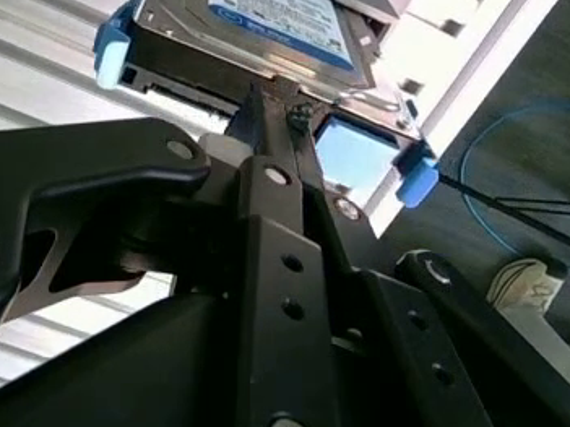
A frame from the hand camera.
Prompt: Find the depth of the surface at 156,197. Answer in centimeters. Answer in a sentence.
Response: The z-distance from the camera to the surface at 156,197 is 10.5 cm.

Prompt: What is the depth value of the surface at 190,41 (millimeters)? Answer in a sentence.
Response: The surface at 190,41 has a depth from the camera of 193 mm.

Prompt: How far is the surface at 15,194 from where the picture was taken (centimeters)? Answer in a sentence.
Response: The surface at 15,194 sits 8.2 cm from the camera.

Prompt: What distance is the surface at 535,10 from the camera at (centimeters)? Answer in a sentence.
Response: The surface at 535,10 appears at a camera distance of 35.1 cm.

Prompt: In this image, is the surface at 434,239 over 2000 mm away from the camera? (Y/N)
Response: N

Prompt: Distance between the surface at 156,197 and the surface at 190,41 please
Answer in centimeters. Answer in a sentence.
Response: The surface at 190,41 lies at a distance from the surface at 156,197 of about 10.2 cm.

